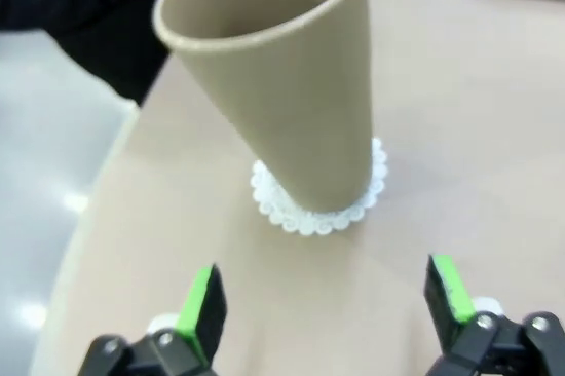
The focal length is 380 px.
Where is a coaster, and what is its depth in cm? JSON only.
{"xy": [278, 207], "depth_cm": 26.1}
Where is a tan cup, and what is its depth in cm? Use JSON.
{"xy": [265, 16], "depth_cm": 19.4}
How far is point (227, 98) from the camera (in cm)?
14.3
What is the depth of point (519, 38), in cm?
28.9
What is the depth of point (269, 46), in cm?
11.4
